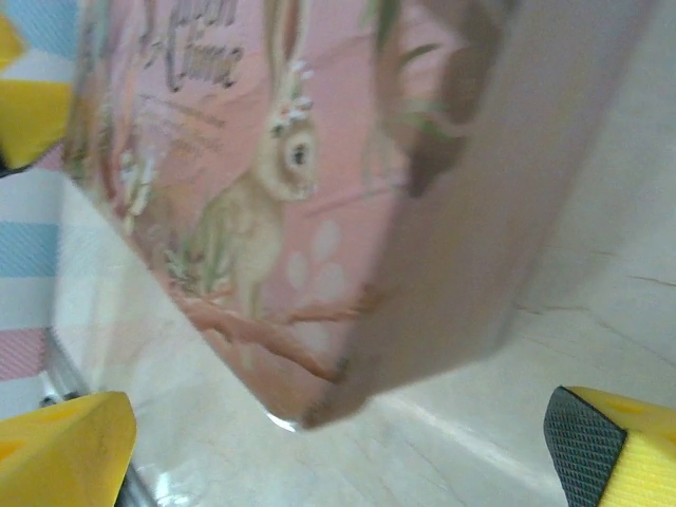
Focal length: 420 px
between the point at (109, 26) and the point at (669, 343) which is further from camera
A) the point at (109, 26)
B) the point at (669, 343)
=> A
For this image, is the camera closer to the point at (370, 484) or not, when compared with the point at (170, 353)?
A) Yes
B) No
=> A
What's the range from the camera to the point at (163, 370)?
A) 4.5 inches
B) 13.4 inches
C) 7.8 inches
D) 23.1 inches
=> B
